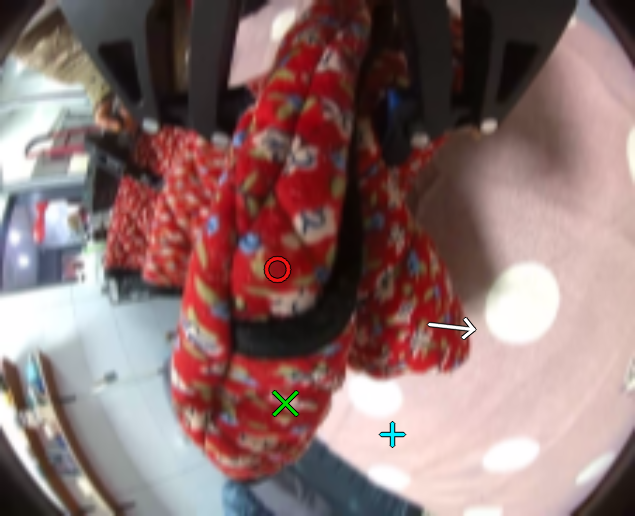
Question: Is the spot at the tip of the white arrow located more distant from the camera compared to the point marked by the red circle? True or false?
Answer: true

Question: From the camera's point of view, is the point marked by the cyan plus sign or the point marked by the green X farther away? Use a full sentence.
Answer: Of the point marked by the green X and the point marked by the cyan plus sign, the one farther from the camera is the point marked by the cyan plus sign.

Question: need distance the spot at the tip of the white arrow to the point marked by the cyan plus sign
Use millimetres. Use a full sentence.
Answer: Measured point to point, the spot at the tip of the white arrow and the point marked by the cyan plus sign are 191 mm apart.

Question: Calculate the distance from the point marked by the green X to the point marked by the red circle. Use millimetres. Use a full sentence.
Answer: Between the point marked by the green X and the point marked by the red circle, the distance is 45 mm.

